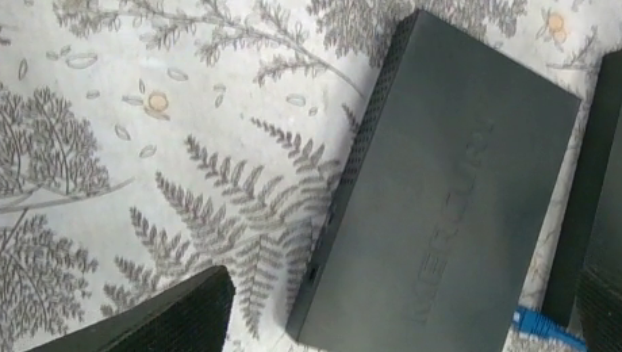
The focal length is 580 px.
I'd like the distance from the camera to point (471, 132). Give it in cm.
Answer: 26.6
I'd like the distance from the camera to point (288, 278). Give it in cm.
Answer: 27.0
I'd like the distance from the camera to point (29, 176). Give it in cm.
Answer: 24.8
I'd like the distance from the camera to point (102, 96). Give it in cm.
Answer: 25.5
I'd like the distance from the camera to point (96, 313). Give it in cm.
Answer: 25.2
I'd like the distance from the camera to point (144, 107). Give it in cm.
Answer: 25.9
